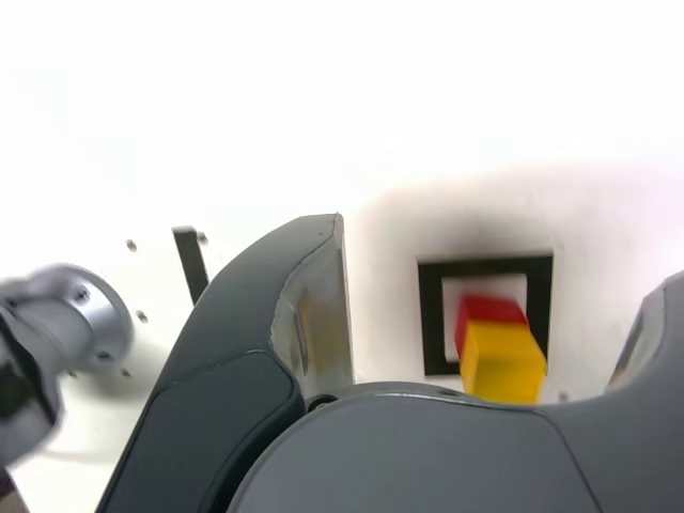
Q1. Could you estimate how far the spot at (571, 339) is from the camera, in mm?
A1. roughly 320 mm

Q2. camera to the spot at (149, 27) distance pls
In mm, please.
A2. roughly 282 mm

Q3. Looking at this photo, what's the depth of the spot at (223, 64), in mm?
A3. roughly 284 mm

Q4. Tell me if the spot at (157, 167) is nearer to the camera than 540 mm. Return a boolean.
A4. true

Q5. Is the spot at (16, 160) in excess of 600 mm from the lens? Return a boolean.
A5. false

